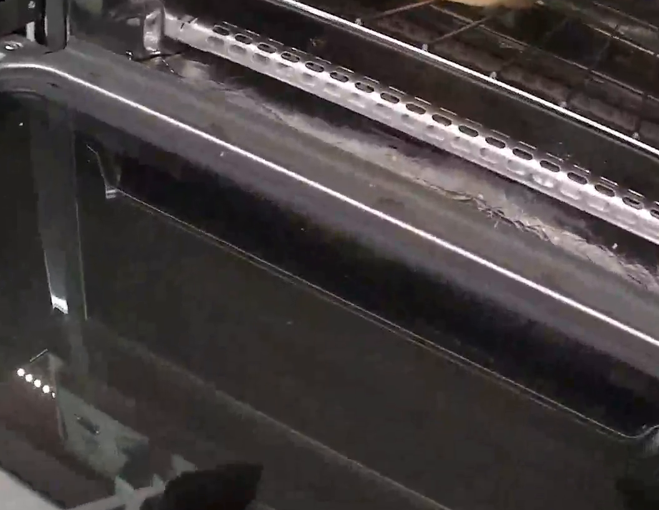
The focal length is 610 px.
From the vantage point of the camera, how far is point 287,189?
0.233 metres

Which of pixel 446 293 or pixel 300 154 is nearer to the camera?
pixel 446 293

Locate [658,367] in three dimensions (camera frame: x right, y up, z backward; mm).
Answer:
(113, -37, -193)

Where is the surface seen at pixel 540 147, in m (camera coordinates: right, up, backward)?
(0.099, 0.055, -0.285)

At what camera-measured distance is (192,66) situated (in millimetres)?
339

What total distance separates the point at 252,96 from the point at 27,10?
0.111 meters

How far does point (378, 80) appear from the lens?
309 mm

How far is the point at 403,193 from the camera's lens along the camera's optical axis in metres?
0.226

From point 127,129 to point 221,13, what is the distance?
4.78 inches

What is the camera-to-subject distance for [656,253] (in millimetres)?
263

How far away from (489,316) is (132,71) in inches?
6.94

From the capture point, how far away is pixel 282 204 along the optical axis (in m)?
0.239

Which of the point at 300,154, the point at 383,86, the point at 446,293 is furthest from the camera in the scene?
the point at 383,86

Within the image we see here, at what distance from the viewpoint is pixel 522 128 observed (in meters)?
0.291

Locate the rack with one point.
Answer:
(507, 86)

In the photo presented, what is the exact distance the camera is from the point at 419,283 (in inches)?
8.62

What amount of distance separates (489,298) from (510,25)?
0.320 metres
